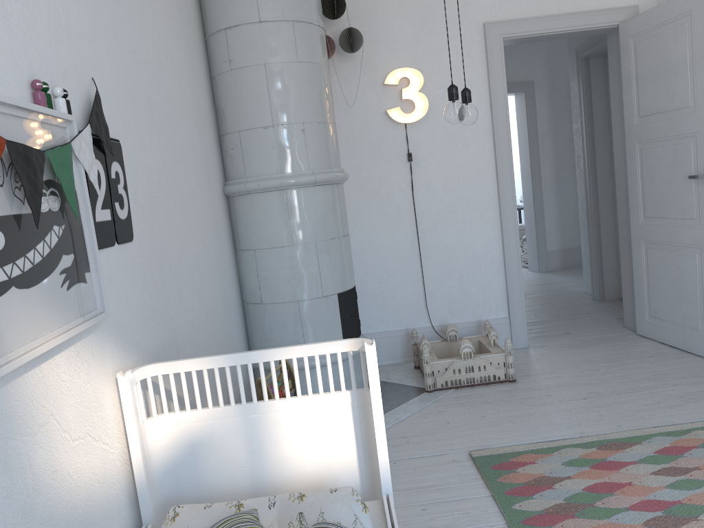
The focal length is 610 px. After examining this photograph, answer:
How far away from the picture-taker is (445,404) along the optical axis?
3328 millimetres

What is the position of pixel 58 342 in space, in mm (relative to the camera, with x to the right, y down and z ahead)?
(-597, 148, 1239)

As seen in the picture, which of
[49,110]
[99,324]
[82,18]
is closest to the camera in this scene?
[49,110]

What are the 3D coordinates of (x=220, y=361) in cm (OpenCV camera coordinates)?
(-36, 25, 167)

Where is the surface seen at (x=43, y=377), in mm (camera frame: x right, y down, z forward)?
(-618, 218, 1222)

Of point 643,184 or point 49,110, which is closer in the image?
point 49,110

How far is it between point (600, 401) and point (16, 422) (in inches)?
110

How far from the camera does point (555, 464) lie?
8.21ft

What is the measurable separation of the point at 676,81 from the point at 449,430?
237 centimetres

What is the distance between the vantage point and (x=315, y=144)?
3.43 meters

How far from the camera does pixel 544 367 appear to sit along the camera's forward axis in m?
3.74

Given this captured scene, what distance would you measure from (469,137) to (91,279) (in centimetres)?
308

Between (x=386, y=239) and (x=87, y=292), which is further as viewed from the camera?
(x=386, y=239)

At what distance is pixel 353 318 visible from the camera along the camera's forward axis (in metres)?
3.68

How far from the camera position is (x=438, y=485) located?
8.07ft

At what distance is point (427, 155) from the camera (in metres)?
4.05

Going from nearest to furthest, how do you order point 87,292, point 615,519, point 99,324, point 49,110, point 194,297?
point 49,110 < point 87,292 < point 99,324 < point 615,519 < point 194,297

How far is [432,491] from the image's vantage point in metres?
2.42

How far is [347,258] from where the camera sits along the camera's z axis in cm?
364

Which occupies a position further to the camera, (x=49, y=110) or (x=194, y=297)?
(x=194, y=297)

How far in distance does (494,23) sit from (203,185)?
7.26 feet

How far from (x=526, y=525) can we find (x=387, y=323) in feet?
7.14

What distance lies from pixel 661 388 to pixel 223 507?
8.30 ft
